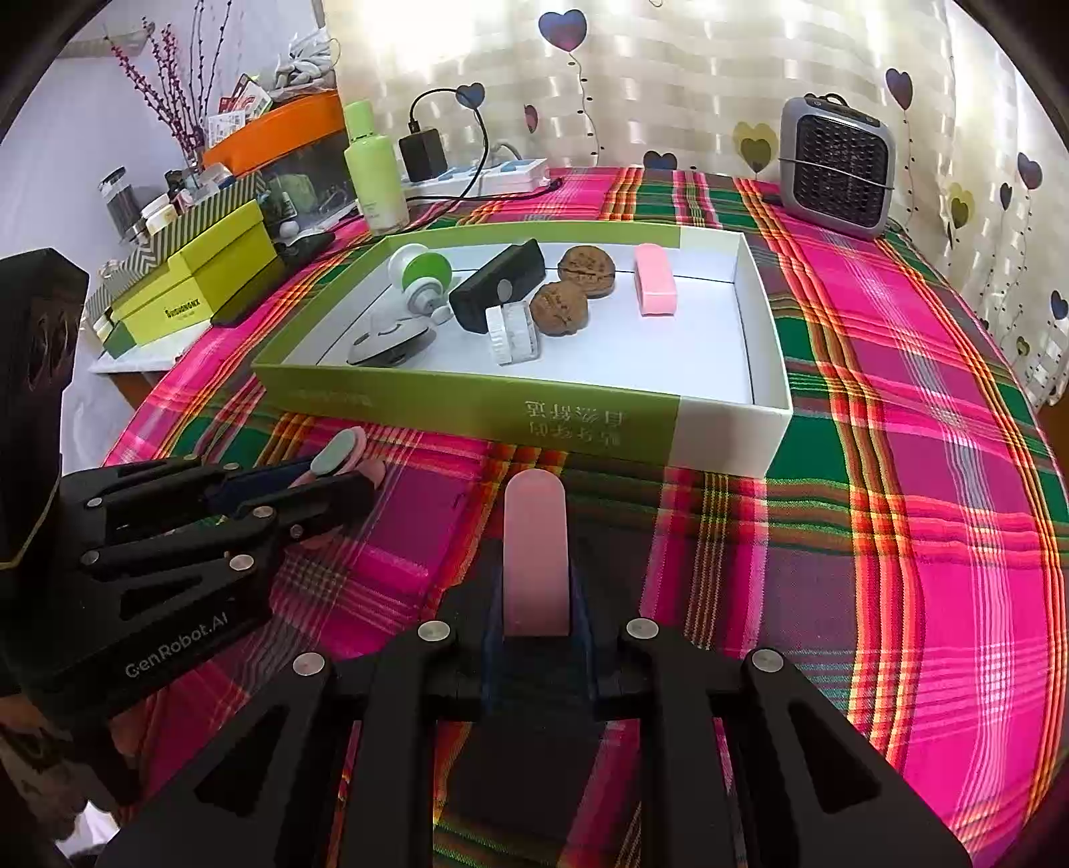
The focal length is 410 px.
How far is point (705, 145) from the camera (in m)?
0.398
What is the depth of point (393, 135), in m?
0.486
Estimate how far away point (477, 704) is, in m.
0.066
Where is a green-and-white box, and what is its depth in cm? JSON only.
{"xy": [625, 393], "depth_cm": 12.1}
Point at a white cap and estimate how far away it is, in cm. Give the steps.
Location: (514, 338)
Edges: (507, 303), (518, 362)
Span in the image = √((518 − 507)² + (362 − 303)²) = 60 px
Actual span ≈ 2.7 cm
Distance = focal length × actual span / span in the image = 410 × 2.7 / 60 = 18.4 cm
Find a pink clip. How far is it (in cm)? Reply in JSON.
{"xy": [655, 282], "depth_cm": 18.6}
